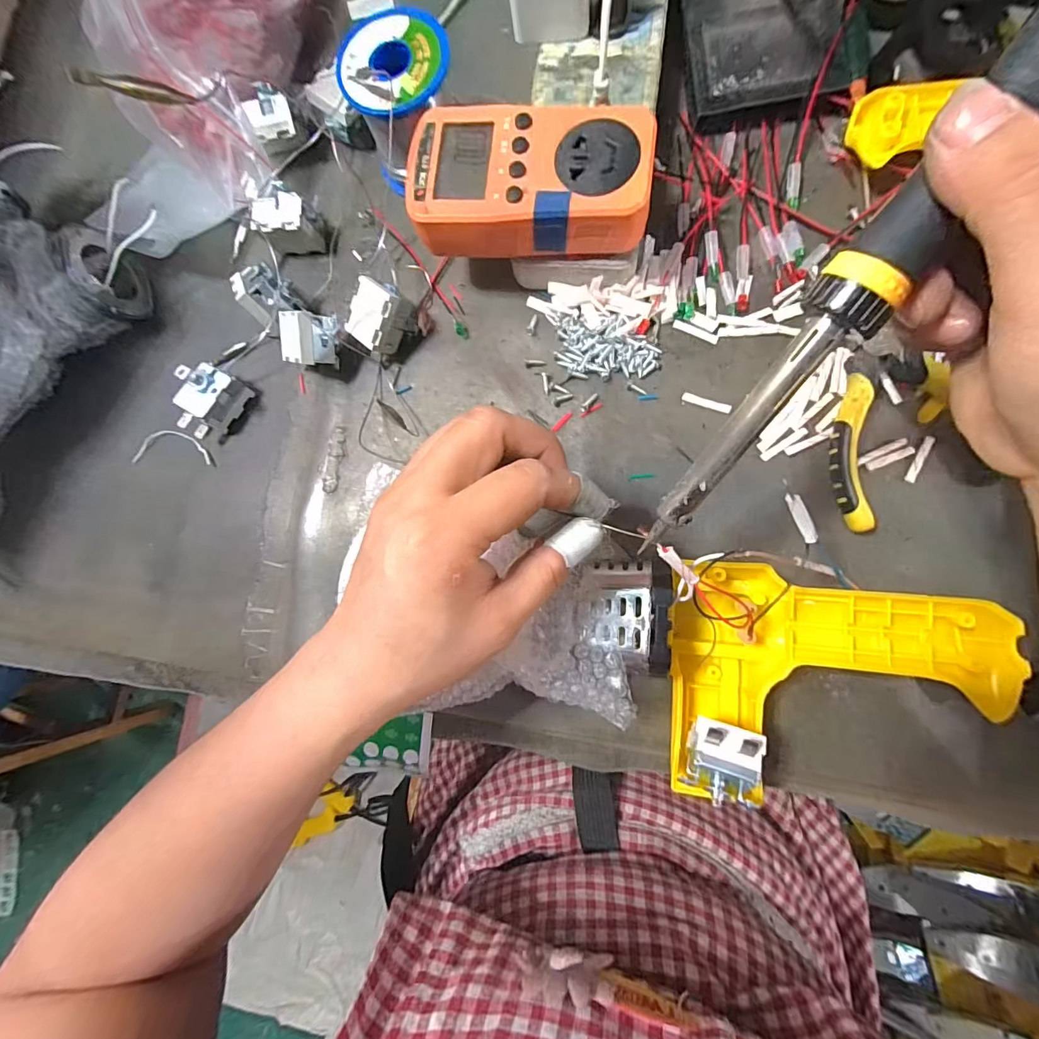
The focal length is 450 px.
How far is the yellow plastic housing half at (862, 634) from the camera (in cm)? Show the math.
Endpoints: (670, 679), (1030, 675)
Real size ≈ 18.3 cm
Size in the image = √((1030 - 670)² + (679 - 675)²) = 360 px
Depth = focal length · real size / size in the image = 450 · 18.3 / 360 = 22.9 cm
